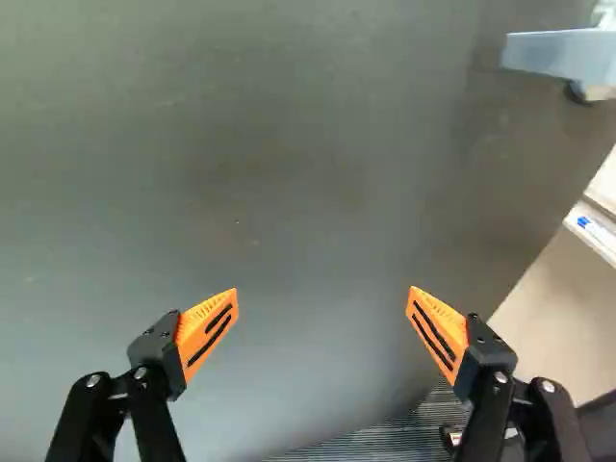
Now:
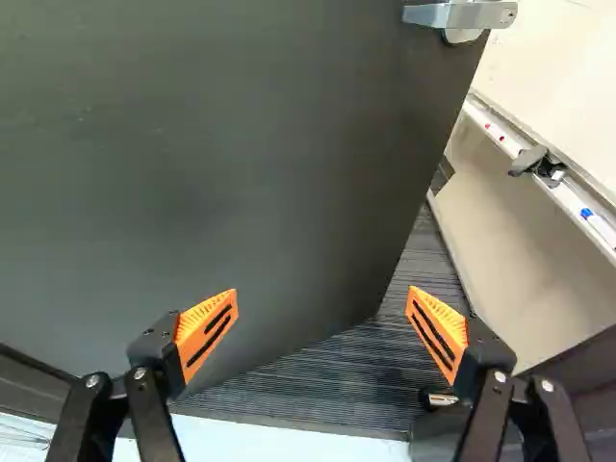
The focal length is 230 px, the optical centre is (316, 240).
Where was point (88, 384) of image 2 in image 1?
on the gripper
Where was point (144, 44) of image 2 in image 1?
[69, 110]
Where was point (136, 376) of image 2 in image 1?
on the gripper
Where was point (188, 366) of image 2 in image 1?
on the gripper
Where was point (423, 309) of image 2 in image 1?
on the gripper
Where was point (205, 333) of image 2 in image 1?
on the gripper
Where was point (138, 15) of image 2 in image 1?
[57, 80]
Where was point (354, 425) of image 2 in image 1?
out of view
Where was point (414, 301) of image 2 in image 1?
on the gripper
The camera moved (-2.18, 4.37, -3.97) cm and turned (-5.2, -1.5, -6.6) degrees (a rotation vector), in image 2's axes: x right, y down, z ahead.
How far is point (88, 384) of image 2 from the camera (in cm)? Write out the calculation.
In image 1: it moves with the camera, so can't triangulate
Depth by eye ≈ 9.7 cm
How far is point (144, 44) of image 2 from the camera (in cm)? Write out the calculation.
In image 1: (69, 110)
Lens distortion: too large to triangulate
Depth by eye ≈ 22.8 cm
